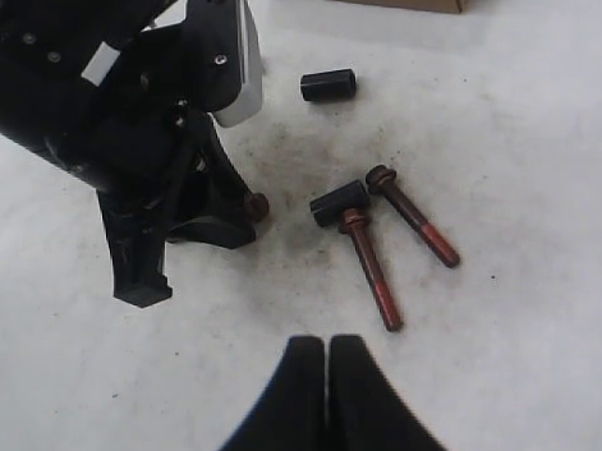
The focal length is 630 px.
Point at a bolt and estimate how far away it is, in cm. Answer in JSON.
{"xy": [382, 184], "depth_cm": 36.9}
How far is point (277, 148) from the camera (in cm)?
41.9
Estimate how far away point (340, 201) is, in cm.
37.1
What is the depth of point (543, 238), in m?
0.337
